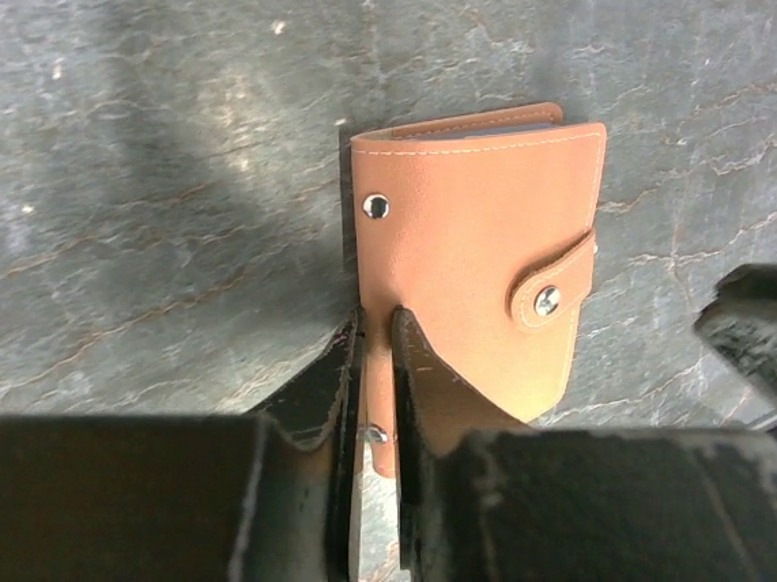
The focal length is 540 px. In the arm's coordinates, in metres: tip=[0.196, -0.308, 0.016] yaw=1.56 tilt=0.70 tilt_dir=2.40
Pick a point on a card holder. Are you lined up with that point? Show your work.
Card holder: pixel (474, 214)
Going straight down, the gripper lands at: (366, 316)
Gap right in the picture ≈ 0.023 m
Gap up in the picture ≈ 0.032 m
Picture right, in the arm's axes = (cos(yaw), sin(yaw)) = (cos(1.56), sin(1.56)) = (0.011, 1.000)
Picture up, in the arm's axes = (-sin(yaw), cos(yaw)) = (-1.000, 0.011)
Move = gap right × picture right + gap up × picture up = 0.023 × (0.011, 1.000) + 0.032 × (-1.000, 0.011) = (-0.032, 0.023) m
Goal = tip + move = (0.196, -0.308) + (-0.032, 0.023) = (0.164, -0.285) m
Length of the move = √((-0.032)² + 0.023²) = 0.039 m
Lined up (within 0.02 m)? 0.039 ≥ 0.02, so no
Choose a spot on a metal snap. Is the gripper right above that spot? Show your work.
Metal snap: pixel (549, 297)
Going straight down, the gripper lands at: (366, 316)
Gap right in the picture ≈ 0.052 m
Gap up in the picture ≈ 0.003 m
Picture right, in the arm's axes = (cos(yaw), sin(yaw)) = (cos(1.56), sin(1.56)) = (0.011, 1.000)
Picture up, in the arm's axes = (-sin(yaw), cos(yaw)) = (-1.000, 0.011)
Move = gap right × picture right + gap up × picture up = 0.052 × (0.011, 1.000) + 0.003 × (-1.000, 0.011) = (-0.002, 0.052) m
Goal = tip + move = (0.196, -0.308) + (-0.002, 0.052) = (0.194, -0.256) m
Length of the move = √((-0.002)² + 0.052²) = 0.052 m
Lined up (within 0.02 m)? 0.052 ≥ 0.02, so no
